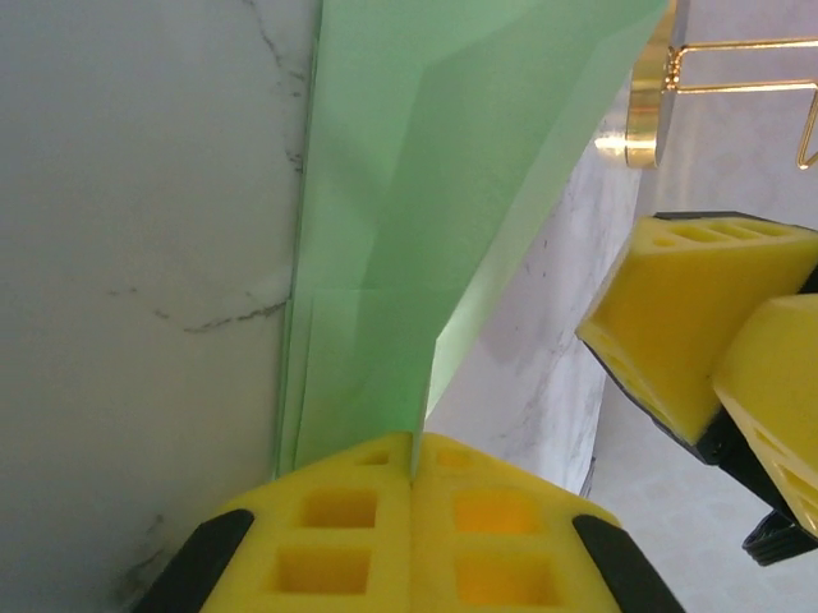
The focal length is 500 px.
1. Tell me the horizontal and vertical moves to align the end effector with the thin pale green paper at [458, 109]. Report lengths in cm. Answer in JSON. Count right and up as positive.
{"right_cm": 0.6, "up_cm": 6.1}
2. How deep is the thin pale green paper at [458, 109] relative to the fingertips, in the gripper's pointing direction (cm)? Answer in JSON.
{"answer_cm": 1.1}
